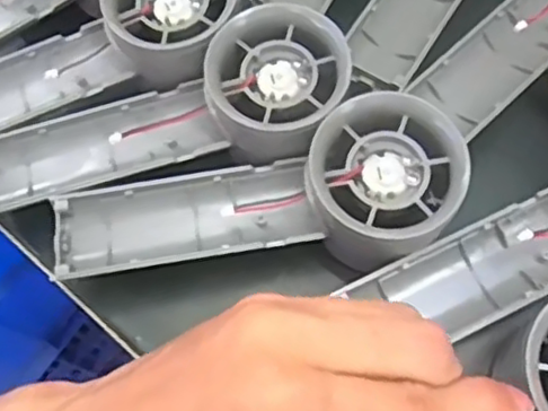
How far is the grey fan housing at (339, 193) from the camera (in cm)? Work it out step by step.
Opposite edges: (58, 280), (465, 140)
Real size ≈ 16.8 cm
Size in the image = √((465 - 58)² + (280 - 140)²) = 430 px
Focal length ≈ 720 px
Distance = focal length · real size / size in the image = 720 · 16.8 / 430 = 28.1 cm
